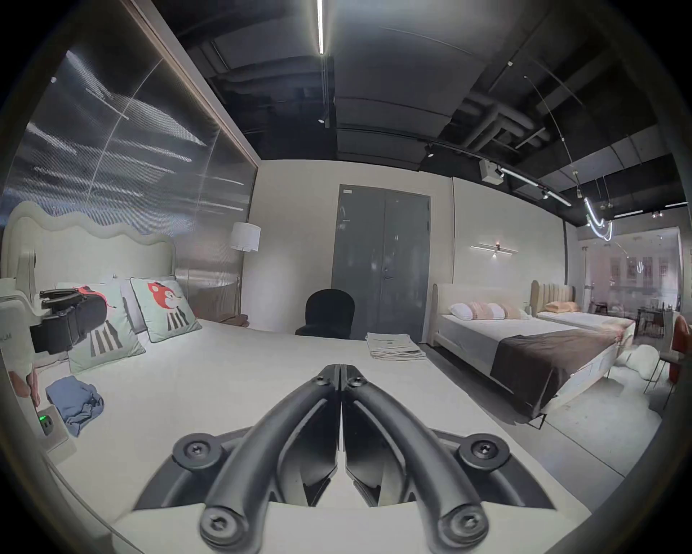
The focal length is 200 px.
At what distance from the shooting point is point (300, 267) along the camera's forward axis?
2.854m

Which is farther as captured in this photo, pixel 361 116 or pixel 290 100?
pixel 290 100

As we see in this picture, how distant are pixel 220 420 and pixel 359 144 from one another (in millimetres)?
3082

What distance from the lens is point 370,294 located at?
114.92 inches

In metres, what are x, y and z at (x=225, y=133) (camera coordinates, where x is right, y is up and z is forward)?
(-1.459, 1.741, 1.779)

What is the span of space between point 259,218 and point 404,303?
2531mm

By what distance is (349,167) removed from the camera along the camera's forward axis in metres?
2.892

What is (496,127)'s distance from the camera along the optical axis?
6.619 ft

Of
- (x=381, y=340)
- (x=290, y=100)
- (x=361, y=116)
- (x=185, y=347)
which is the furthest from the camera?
(x=290, y=100)

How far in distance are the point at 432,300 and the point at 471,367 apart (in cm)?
119.5

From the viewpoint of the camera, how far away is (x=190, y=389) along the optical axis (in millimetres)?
490

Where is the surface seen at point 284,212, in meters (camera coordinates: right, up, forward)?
(-0.913, 0.966, 2.856)

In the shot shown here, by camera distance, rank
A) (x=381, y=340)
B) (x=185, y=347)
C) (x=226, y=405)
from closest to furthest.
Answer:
(x=226, y=405) < (x=185, y=347) < (x=381, y=340)

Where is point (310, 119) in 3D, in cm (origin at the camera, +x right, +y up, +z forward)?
(-62.2, 277.0, 285.2)

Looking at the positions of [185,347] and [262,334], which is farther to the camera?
[262,334]

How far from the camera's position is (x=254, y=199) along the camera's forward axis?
9.311ft

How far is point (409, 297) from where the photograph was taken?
9.652 ft

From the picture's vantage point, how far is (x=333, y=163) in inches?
113.49

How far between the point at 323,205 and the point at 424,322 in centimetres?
232.1

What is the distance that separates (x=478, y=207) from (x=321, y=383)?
3.881m

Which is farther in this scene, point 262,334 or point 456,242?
point 456,242

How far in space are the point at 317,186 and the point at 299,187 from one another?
277 mm

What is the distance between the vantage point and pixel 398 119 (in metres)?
1.855
